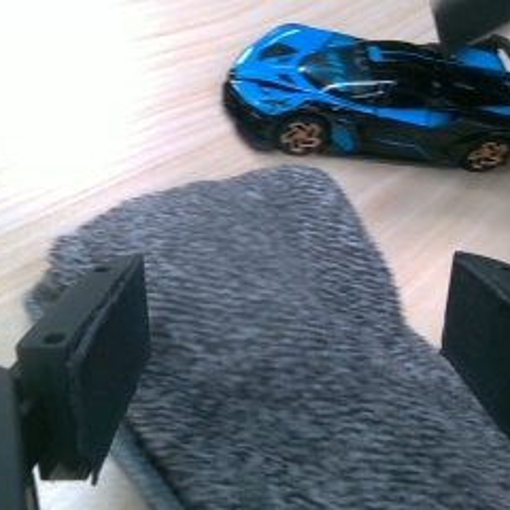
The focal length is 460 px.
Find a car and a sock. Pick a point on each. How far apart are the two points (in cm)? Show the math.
Car: at (383, 94), depth ≈ 19.9 cm
Sock: at (279, 317), depth ≈ 13.4 cm
Offset across the image ≈ 10.0 cm
Depth offset = 19.9 − 13.4 = 6.5 cm
Straight-line distance = √(offset across the image² + depth offset²) = √(10.0² + 6.5²) = 11.9 cm
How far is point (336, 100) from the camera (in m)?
0.20
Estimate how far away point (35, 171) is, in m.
0.18
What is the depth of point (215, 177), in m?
0.19
